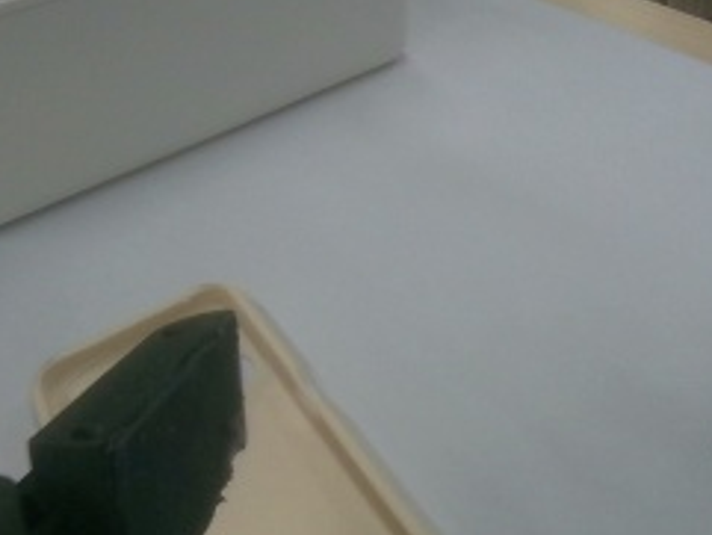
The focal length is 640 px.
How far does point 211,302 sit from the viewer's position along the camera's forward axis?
0.881ft

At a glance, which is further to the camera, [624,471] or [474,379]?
[474,379]

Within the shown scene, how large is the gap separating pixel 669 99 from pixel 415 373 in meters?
0.234

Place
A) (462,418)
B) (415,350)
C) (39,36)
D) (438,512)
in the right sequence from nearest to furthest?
(438,512) → (462,418) → (415,350) → (39,36)

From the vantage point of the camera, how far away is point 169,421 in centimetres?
7.7

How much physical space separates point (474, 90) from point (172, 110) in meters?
0.164

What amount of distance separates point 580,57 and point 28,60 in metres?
0.294

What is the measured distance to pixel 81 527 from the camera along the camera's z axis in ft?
0.220

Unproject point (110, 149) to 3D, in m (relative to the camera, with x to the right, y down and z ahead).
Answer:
(-0.115, -0.056, 0.322)

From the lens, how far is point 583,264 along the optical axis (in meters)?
0.265

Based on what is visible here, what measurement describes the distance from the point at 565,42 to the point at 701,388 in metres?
0.263

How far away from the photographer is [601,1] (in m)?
0.493

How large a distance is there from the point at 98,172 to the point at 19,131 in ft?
0.130

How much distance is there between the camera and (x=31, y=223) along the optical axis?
0.319m

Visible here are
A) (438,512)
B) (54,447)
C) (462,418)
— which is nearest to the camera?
(54,447)

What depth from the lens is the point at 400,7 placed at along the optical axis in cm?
37.0

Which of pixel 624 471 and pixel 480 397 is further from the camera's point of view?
pixel 480 397

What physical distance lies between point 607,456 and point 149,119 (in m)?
0.256

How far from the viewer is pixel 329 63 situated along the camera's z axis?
1.198 ft

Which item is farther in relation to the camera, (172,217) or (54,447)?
(172,217)

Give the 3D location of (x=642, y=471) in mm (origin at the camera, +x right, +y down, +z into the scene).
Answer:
(94, 67, 198)

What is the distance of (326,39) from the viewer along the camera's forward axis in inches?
13.99

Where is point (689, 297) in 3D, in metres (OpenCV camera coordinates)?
(0.135, 0.012, 0.246)
